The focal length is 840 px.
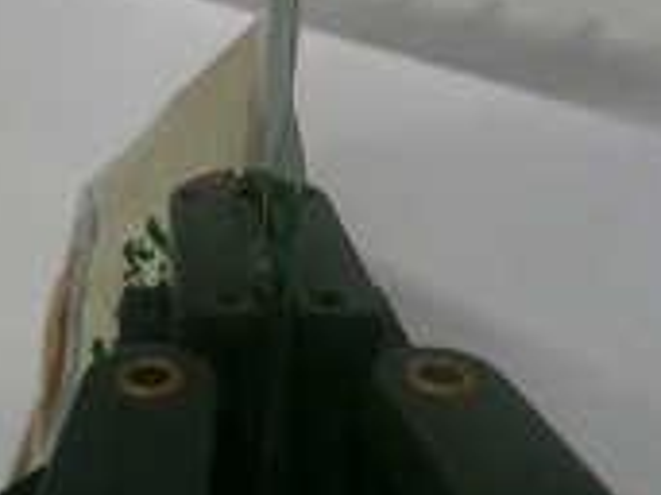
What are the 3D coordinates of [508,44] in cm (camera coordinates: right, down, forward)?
(4.4, -5.2, 22.2)

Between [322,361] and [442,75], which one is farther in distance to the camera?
[442,75]

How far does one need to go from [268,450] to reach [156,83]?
0.19 metres

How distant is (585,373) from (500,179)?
0.05 m

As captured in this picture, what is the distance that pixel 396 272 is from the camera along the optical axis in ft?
0.68

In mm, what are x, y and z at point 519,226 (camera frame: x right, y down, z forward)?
(42, -5, 204)

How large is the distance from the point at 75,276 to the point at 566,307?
5.04 inches

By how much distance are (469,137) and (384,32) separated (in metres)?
0.04

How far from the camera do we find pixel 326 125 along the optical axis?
0.23 m

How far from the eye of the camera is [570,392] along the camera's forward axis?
187 millimetres

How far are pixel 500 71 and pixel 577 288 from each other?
5.9cm

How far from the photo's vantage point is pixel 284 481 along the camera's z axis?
82 millimetres

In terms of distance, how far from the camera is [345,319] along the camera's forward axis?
0.08 meters

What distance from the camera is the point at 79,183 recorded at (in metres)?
0.25

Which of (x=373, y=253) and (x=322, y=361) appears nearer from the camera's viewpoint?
(x=322, y=361)

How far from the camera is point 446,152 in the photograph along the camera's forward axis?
0.22 m

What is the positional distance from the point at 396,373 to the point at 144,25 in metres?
0.22

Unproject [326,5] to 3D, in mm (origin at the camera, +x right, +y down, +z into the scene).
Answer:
(-1, -70, 245)

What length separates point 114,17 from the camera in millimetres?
272

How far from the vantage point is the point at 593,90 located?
8.29 inches
